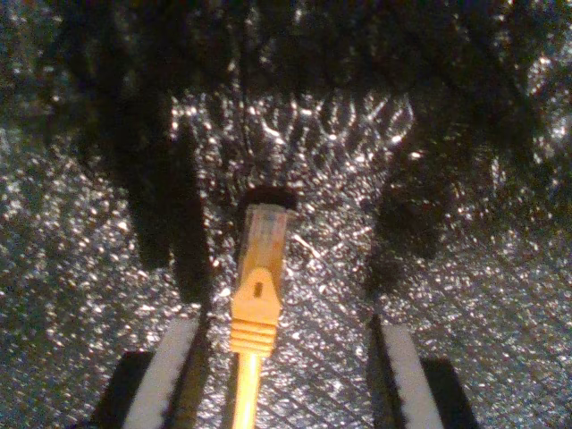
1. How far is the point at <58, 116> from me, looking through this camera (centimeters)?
11.2 cm from the camera.
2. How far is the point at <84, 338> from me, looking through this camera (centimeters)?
15.5 cm from the camera.
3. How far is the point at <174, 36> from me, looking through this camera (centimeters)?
10.3 cm from the camera.
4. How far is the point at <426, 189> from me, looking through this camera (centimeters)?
13.0 cm from the camera.
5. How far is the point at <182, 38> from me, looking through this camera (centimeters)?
10.4 cm from the camera.
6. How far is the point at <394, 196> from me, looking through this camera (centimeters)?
13.1 cm from the camera.
